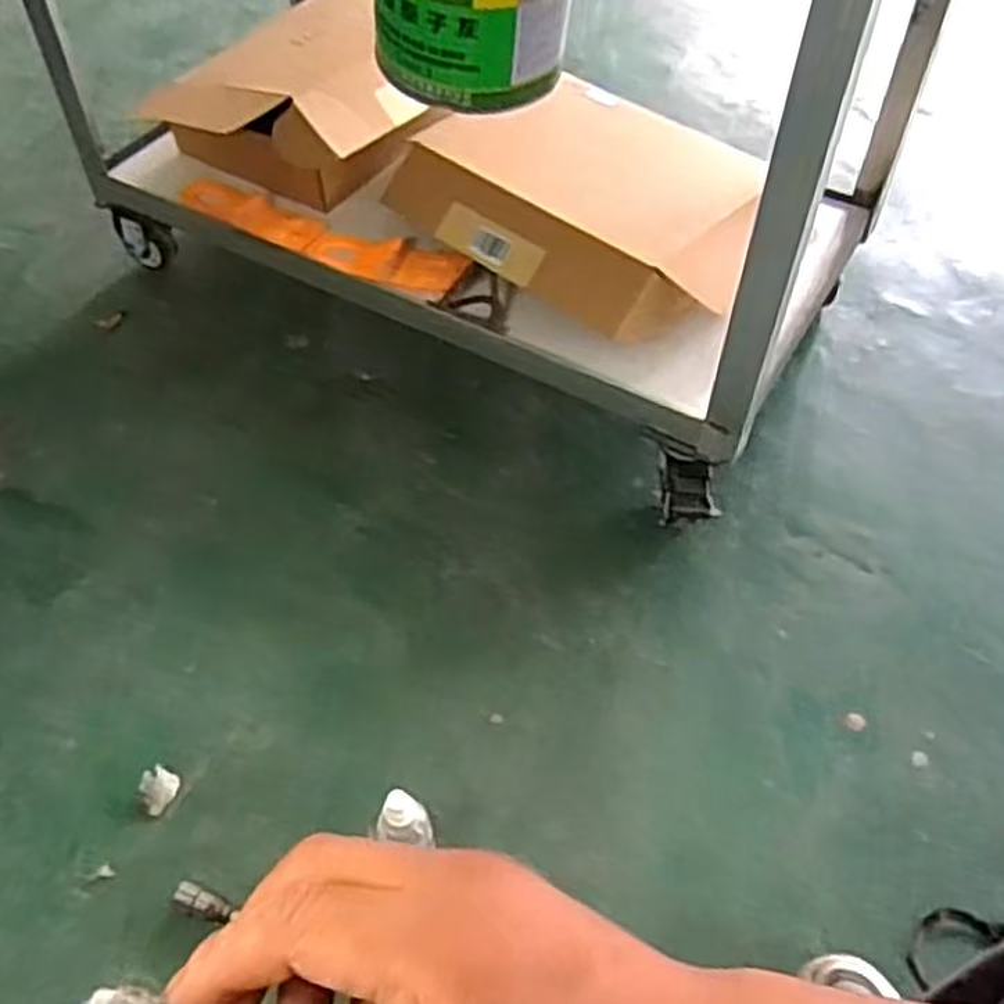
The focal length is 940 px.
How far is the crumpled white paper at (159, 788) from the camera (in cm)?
86.4
